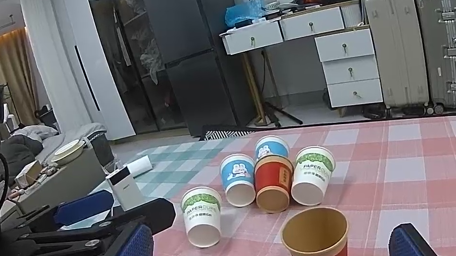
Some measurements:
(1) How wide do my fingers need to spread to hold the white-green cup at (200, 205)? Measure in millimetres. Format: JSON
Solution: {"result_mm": 59}
